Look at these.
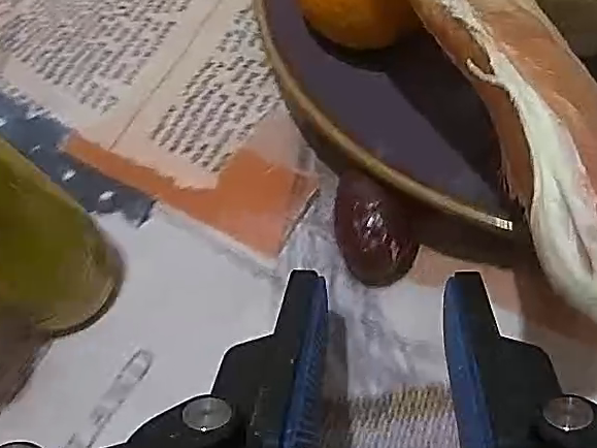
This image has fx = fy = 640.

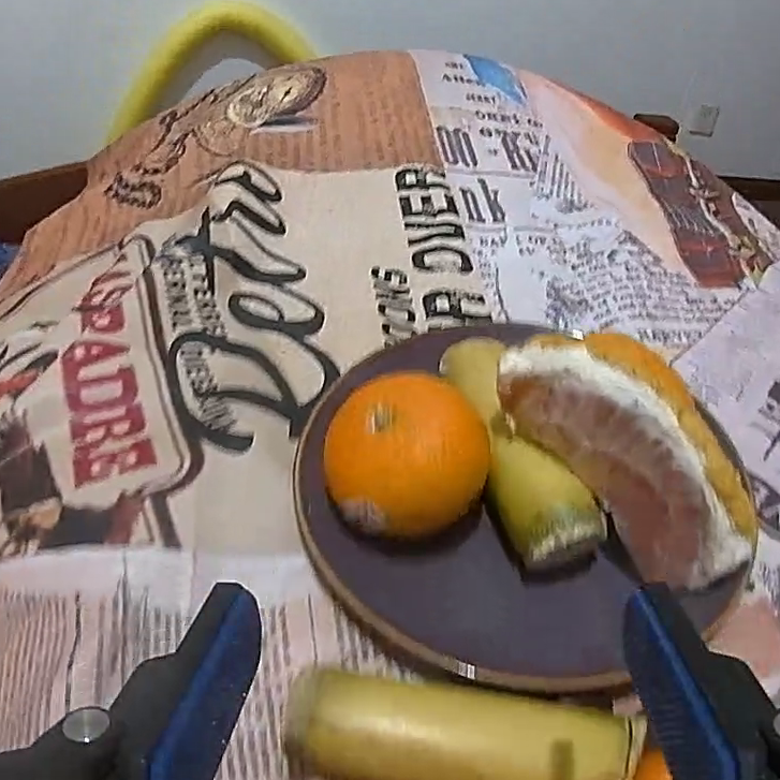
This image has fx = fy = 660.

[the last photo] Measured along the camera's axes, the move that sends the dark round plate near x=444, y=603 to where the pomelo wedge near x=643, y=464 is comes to 7.0 cm to the right, 5.1 cm up and 0.7 cm back.
